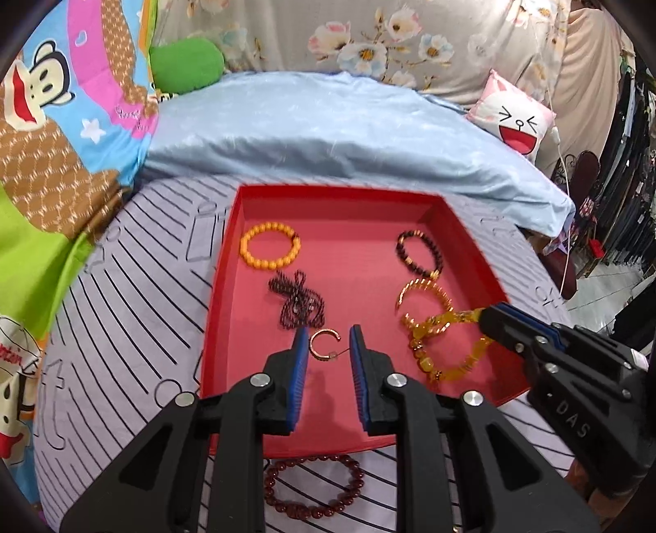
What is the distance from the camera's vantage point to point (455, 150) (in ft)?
1.60

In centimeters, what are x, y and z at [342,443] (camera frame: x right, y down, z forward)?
(1.0, 12.4, 14.5)

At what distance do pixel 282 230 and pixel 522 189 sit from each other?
1.946 ft

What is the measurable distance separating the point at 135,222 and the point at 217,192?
126 millimetres

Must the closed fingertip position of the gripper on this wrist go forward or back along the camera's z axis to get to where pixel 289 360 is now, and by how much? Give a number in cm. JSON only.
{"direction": "back", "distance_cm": 4.0}

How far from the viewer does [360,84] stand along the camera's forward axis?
0.84m

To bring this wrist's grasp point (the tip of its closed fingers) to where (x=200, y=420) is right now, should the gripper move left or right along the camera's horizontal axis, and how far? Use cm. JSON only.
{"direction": "left", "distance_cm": 3.8}

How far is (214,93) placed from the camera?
624 mm

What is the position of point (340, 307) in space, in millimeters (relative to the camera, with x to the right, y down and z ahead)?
(11, 35, 219)

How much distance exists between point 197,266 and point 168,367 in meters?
0.11

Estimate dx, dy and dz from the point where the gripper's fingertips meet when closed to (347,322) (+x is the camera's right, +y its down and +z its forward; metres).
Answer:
(0.017, 0.012, 0.080)

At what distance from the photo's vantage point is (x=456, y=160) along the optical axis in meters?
0.45

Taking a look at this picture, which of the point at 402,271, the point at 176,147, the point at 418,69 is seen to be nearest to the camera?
the point at 402,271

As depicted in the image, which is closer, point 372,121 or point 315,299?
point 315,299

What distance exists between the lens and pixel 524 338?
4.00 inches

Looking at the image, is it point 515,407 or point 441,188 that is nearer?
point 515,407

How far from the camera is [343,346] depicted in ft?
0.64

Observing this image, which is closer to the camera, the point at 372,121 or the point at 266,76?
the point at 372,121

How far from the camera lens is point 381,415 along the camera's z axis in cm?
6.5

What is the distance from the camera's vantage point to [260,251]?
249 mm

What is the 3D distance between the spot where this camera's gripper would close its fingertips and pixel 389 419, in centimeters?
7.1

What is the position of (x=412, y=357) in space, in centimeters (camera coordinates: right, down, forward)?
(7.1, 7.6, 19.4)

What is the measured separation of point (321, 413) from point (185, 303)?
0.15 metres

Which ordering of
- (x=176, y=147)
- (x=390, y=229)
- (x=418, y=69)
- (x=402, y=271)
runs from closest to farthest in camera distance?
(x=402, y=271), (x=390, y=229), (x=176, y=147), (x=418, y=69)

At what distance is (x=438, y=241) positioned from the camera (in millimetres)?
291

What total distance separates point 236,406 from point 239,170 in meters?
0.41

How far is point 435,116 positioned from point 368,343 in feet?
2.86
